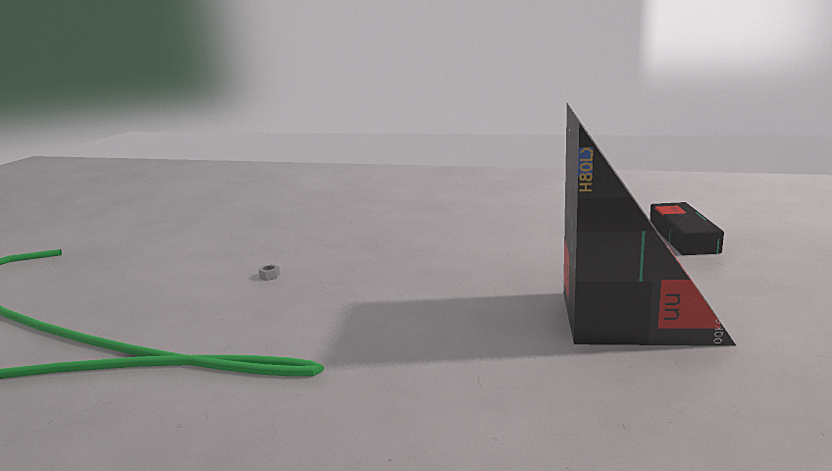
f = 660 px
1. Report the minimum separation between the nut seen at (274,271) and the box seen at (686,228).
About 21.5 cm
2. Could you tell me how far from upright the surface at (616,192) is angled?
About 0°
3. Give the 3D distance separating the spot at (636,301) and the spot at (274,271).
About 18.6 cm
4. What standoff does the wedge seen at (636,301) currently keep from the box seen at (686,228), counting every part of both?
About 4.7 cm
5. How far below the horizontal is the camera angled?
About 19°
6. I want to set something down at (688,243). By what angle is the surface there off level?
About 90°
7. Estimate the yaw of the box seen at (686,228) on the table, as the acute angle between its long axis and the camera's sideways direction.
About 89°
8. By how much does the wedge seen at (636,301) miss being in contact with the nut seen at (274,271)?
About 15.0 cm
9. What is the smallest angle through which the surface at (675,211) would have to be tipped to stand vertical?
About 90°
